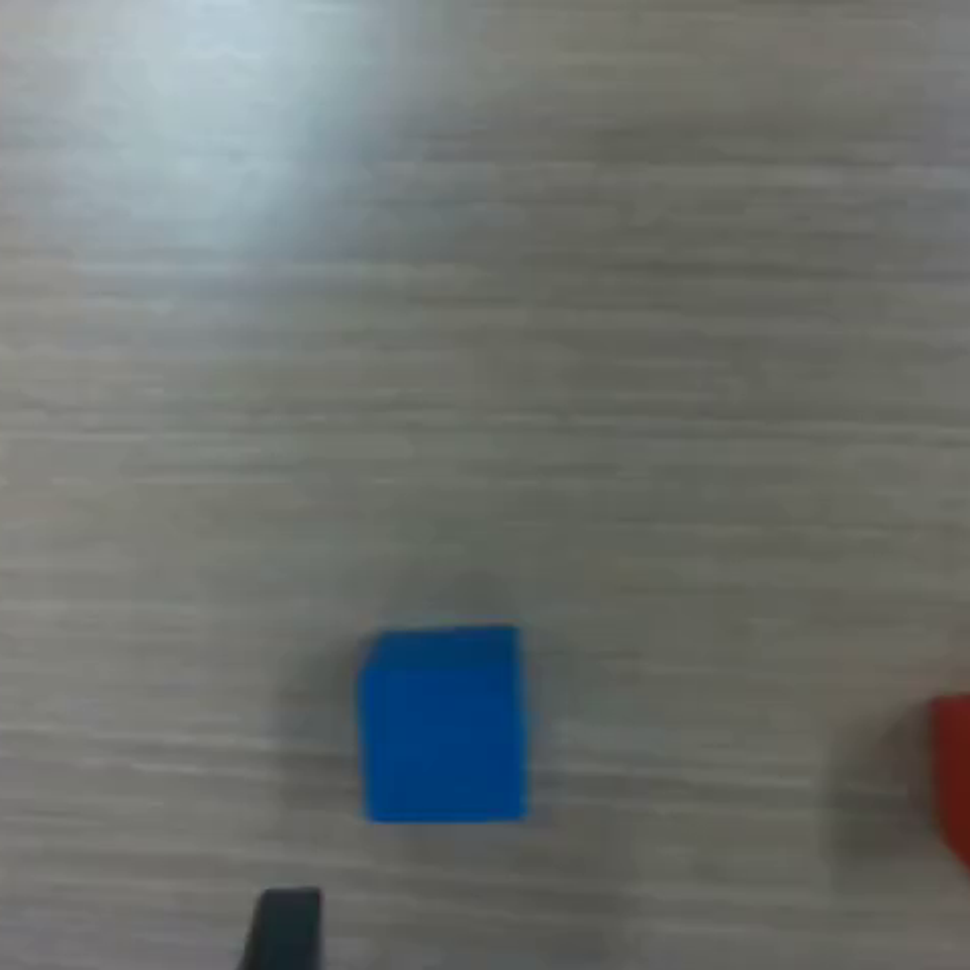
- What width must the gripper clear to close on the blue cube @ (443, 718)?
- roughly 0.026 m
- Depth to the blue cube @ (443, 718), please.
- roughly 0.193 m
